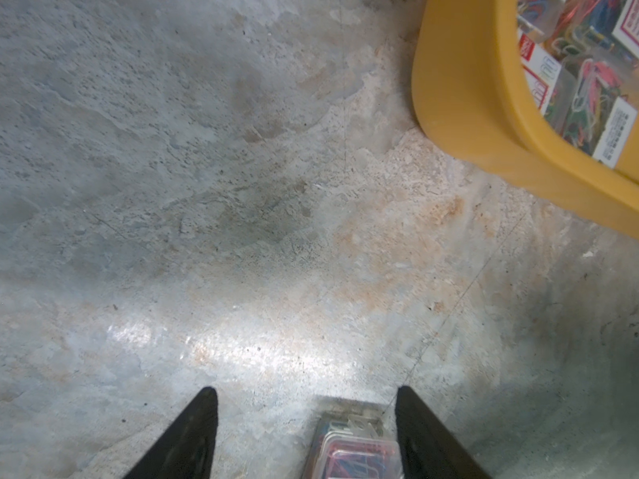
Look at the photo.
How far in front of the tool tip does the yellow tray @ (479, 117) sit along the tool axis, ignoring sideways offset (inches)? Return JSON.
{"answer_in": 2.1}

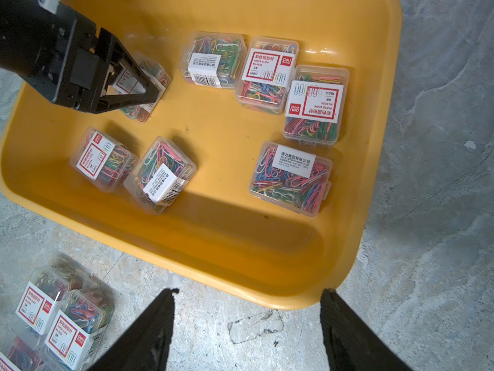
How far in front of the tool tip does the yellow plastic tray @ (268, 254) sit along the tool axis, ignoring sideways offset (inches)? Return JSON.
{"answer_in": 3.7}

